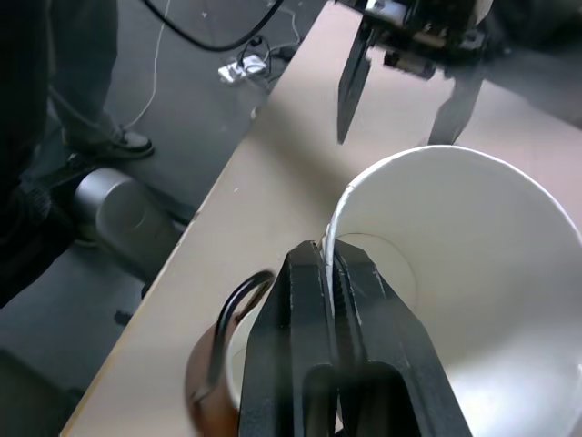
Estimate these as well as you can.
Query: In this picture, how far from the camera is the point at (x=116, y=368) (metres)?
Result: 0.258 m.
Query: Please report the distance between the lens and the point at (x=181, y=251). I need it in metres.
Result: The camera is 0.312 m from the point at (x=181, y=251).
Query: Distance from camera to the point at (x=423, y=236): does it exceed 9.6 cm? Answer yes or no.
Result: yes
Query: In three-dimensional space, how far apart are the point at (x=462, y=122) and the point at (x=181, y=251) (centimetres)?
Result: My estimate is 23.7 cm.
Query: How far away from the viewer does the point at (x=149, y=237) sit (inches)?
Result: The depth is 18.0 in.
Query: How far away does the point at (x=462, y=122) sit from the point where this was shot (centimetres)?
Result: It's about 21.7 cm away.
